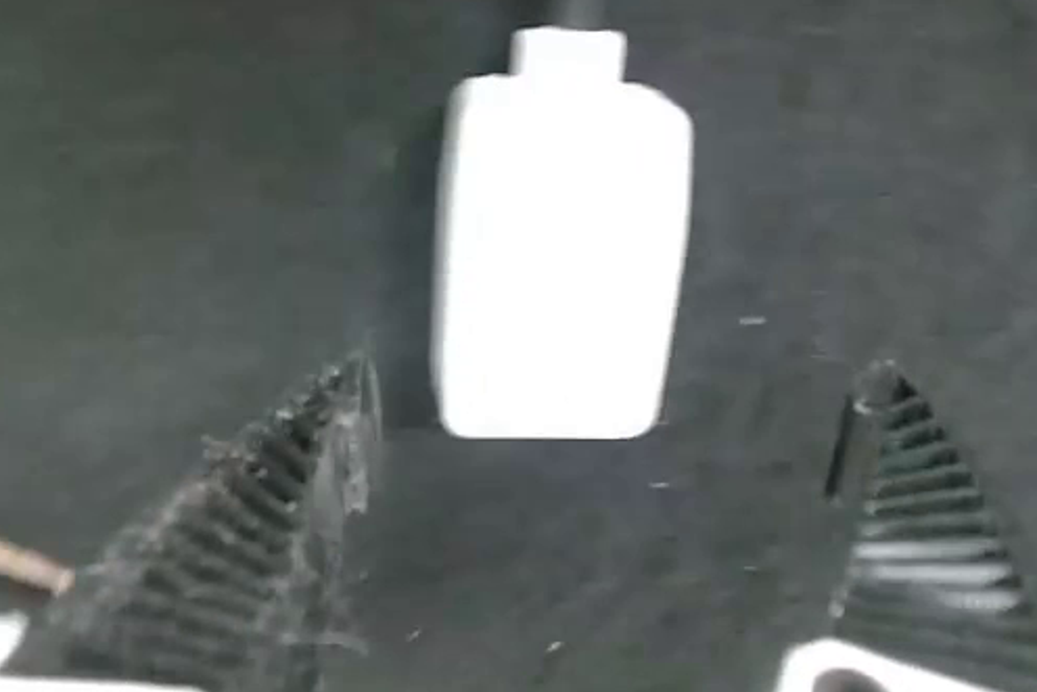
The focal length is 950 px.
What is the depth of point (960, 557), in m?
0.086
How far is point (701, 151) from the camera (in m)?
0.142
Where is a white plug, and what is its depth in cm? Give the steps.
Location: (561, 251)
Endpoints: (552, 437), (571, 30)
Size in pixels = √((571 − 552)² + (437 − 30)²) = 407 px
True size ≈ 5.6 cm
Distance = focal length × true size / size in pixels = 950 × 5.6 / 407 = 13.1 cm
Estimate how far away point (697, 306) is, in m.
0.151
